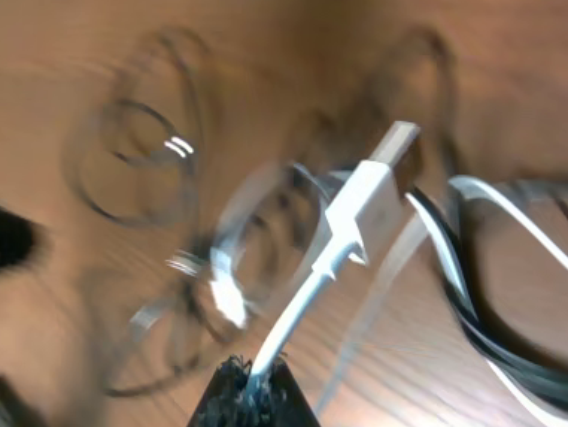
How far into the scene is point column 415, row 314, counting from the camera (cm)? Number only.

25.8

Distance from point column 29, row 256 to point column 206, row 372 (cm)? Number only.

19.6

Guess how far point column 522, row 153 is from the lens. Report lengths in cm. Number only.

23.9

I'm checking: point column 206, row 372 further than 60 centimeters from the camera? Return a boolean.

False

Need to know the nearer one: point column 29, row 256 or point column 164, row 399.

point column 29, row 256

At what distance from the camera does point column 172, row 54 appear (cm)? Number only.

43.7

